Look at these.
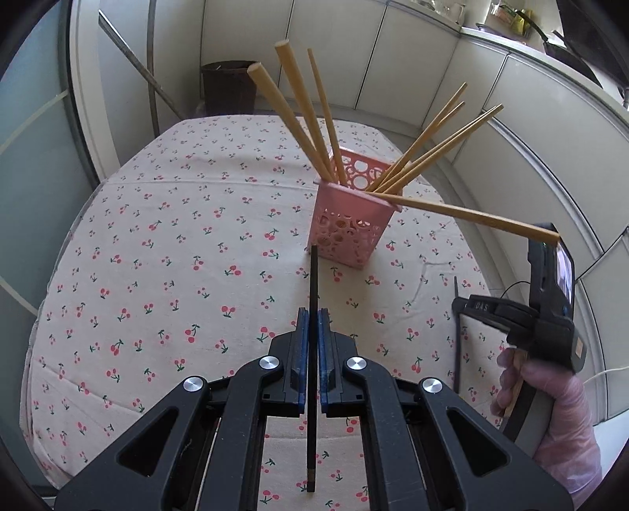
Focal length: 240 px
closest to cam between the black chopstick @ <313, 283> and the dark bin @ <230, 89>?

black chopstick

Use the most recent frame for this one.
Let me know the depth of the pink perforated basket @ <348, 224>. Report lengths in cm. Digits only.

22.4

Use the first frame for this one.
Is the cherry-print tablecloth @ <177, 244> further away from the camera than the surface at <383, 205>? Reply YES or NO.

YES

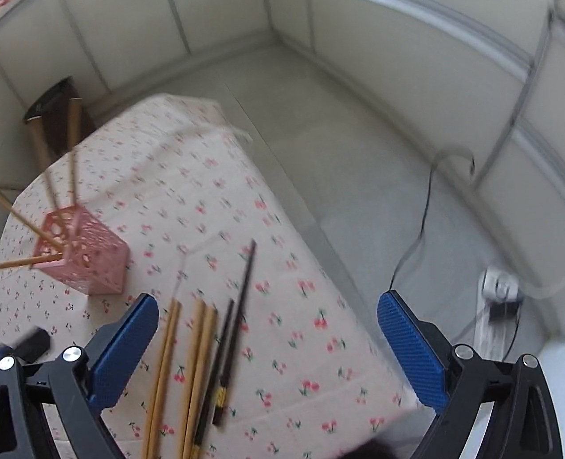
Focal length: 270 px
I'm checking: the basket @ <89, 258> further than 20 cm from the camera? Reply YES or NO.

YES

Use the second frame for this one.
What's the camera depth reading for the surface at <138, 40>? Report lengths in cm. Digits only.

82.0

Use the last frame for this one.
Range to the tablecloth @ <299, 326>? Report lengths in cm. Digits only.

25.0

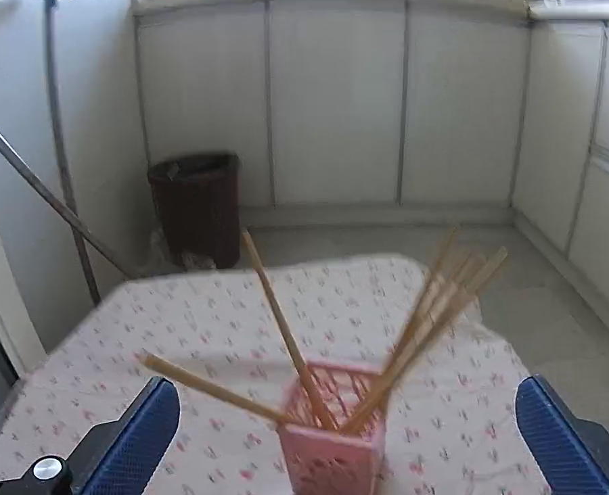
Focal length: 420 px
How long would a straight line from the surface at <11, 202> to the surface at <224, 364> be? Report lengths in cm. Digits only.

48.2

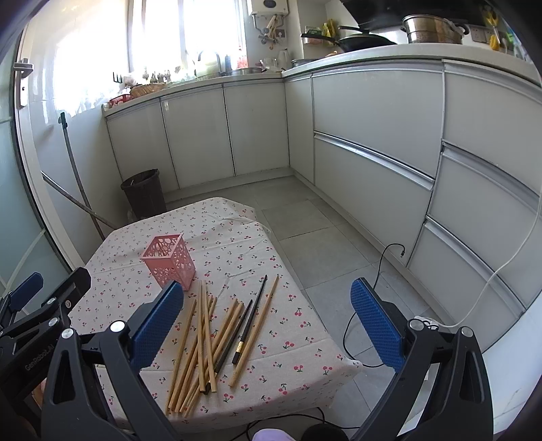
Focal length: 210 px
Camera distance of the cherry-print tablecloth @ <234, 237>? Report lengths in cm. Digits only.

55.1

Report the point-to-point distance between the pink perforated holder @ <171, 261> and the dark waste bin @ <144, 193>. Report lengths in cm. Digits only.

87.3

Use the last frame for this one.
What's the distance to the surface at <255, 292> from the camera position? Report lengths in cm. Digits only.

39.6

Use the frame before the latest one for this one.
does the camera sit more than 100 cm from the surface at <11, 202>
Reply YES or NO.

NO

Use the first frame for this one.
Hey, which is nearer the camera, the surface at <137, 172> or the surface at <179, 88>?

surface at <137, 172>

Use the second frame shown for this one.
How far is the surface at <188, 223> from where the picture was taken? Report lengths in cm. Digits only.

32.4

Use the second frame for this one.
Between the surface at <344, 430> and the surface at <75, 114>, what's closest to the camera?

surface at <344, 430>

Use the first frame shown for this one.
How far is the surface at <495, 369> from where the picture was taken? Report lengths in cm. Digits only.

22.1

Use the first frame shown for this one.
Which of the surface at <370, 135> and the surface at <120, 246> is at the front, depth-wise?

surface at <120, 246>

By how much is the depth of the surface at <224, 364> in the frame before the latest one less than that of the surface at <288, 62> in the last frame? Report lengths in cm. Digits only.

93.6

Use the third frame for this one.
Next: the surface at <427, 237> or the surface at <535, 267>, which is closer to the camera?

surface at <535, 267>

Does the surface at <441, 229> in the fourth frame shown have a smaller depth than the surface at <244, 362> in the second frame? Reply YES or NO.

NO

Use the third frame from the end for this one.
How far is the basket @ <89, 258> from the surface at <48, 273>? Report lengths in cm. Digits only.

6.1

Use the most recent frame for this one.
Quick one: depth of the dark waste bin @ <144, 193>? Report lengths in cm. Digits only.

102.0

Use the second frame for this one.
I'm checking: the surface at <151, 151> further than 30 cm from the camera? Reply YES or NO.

YES

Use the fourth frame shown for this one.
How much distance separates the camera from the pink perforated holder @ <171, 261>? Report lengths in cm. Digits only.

35.5

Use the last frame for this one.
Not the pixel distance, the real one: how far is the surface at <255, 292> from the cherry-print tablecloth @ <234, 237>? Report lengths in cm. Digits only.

19.4

